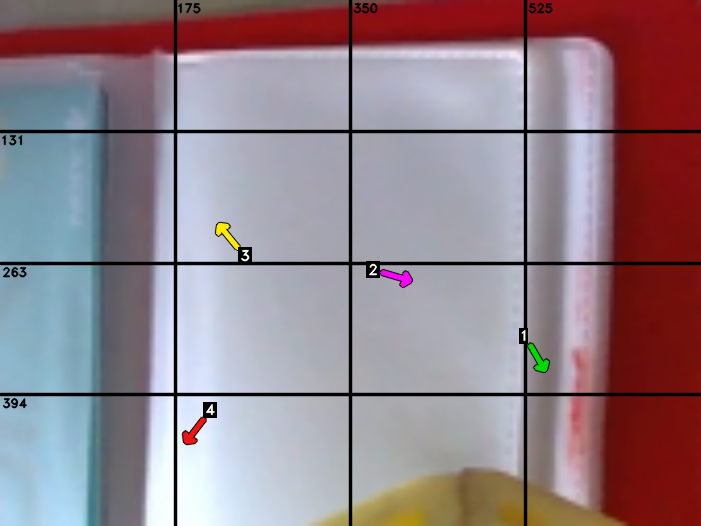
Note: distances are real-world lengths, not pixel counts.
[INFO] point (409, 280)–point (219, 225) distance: 0.03 m.
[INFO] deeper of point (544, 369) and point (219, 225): Point (219, 225).
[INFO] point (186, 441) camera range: 0.13 m.
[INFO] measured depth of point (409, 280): 0.11 m.
